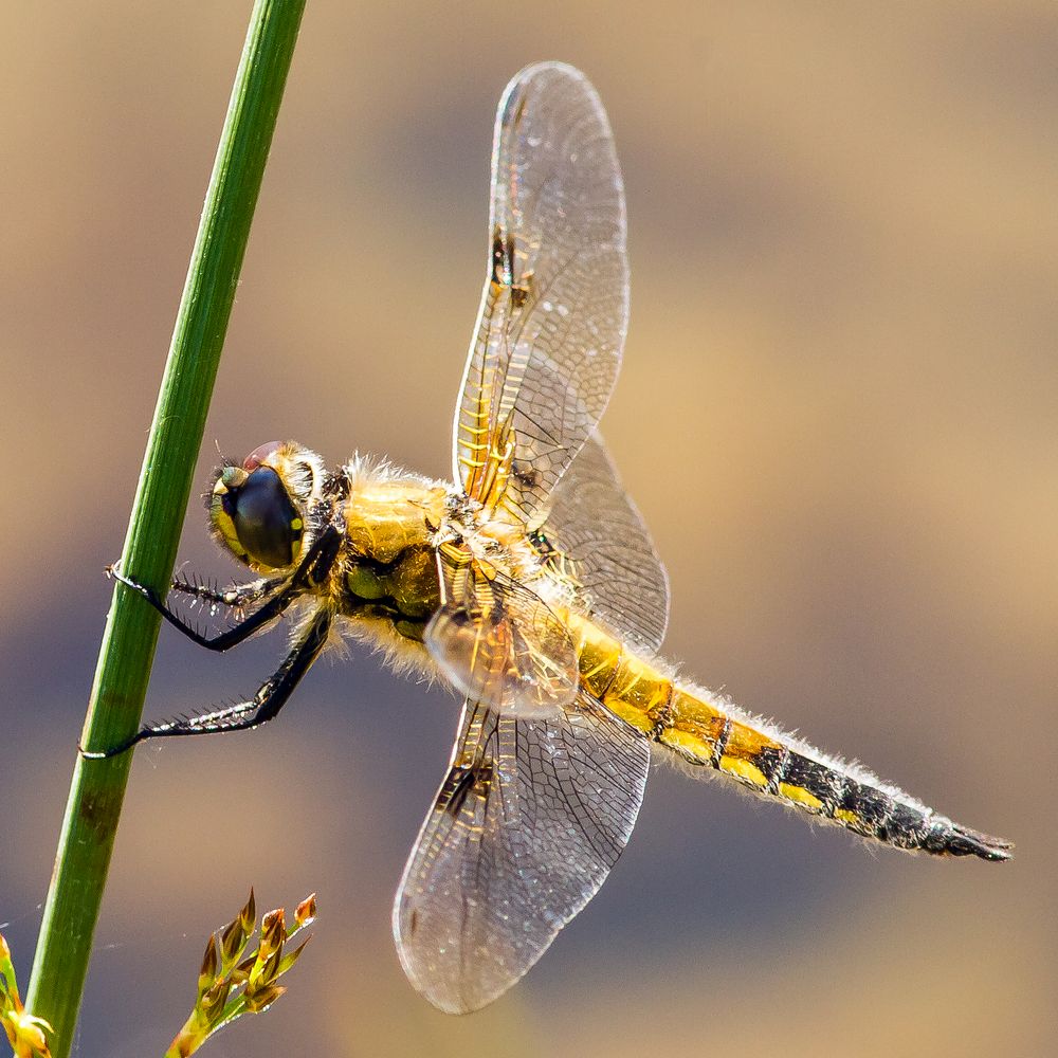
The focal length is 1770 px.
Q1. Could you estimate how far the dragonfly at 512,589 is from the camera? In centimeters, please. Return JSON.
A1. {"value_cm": 8.9}

